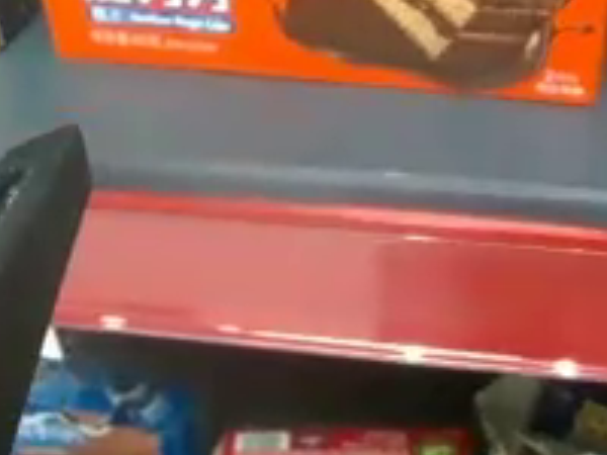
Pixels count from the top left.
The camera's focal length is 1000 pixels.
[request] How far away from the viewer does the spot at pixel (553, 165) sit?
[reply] 274 millimetres.
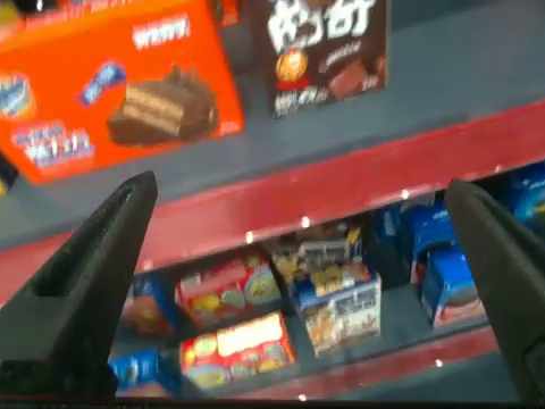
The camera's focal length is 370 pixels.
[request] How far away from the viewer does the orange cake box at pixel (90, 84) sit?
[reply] 239 millimetres.
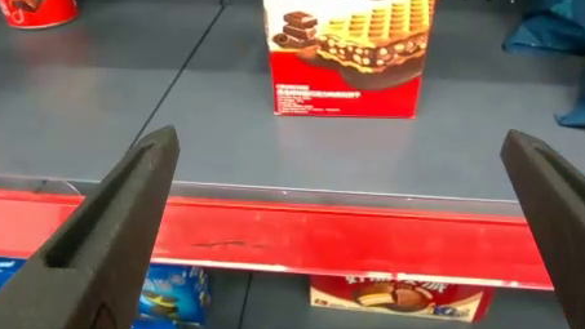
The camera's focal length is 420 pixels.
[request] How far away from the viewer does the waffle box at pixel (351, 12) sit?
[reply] 262 millimetres.
